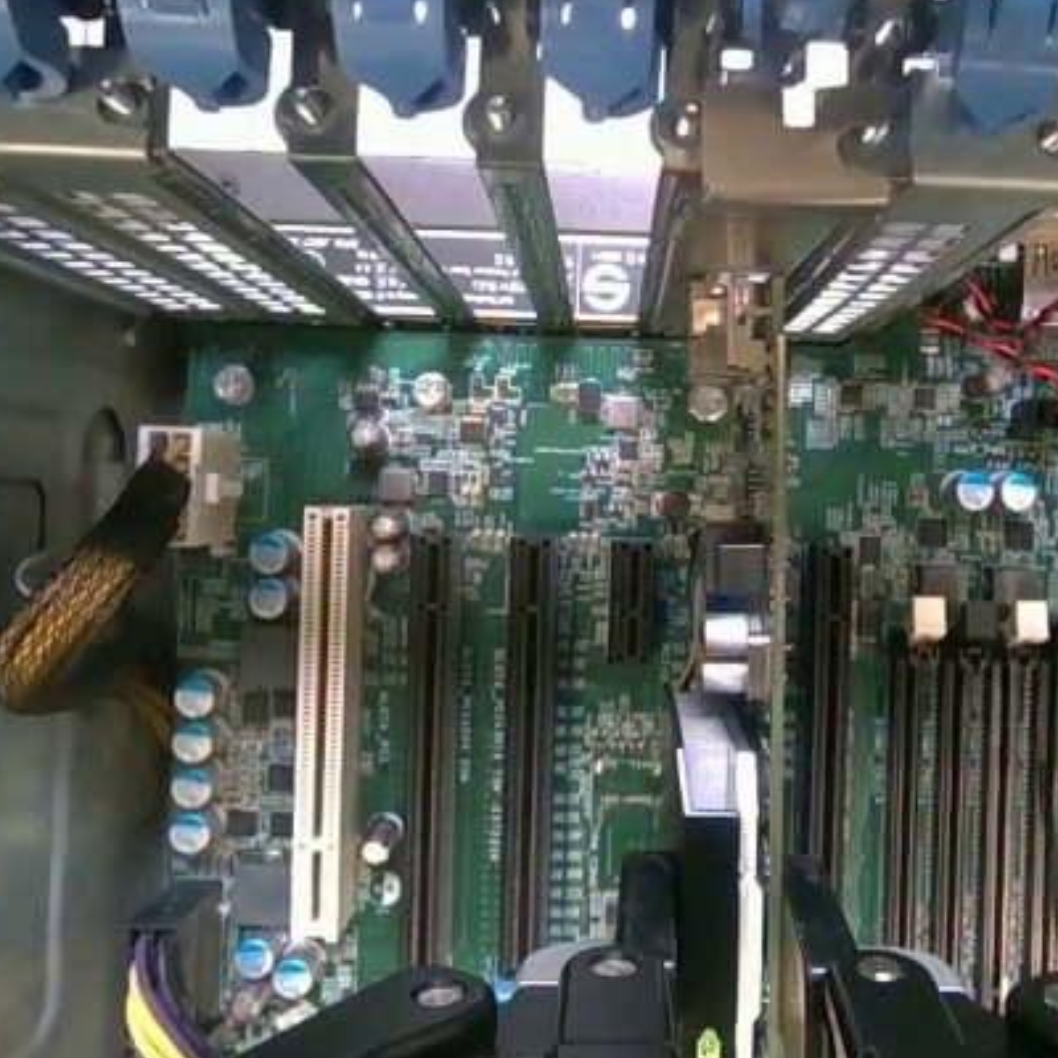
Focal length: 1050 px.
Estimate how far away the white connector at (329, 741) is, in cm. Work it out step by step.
Actual size ≈ 8.6 cm
Edge pixels: (322, 942), (339, 506)
Apparent size = √((339 - 322)² + (942 - 506)²) = 436 px
Depth = focal length × actual size / apparent size = 1050 × 8.6 / 436 = 20.7 cm
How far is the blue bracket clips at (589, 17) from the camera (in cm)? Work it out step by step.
Actual size ≈ 1.1 cm
Edge pixels: (540, 16), (654, 20)
Apparent size = √((654 - 540)² + (20 - 16)²) = 114 px
Depth = focal length × actual size / apparent size = 1050 × 1.1 / 114 = 10.1 cm
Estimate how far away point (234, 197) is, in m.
0.131
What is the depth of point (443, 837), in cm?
21.7
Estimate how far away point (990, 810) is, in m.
0.220
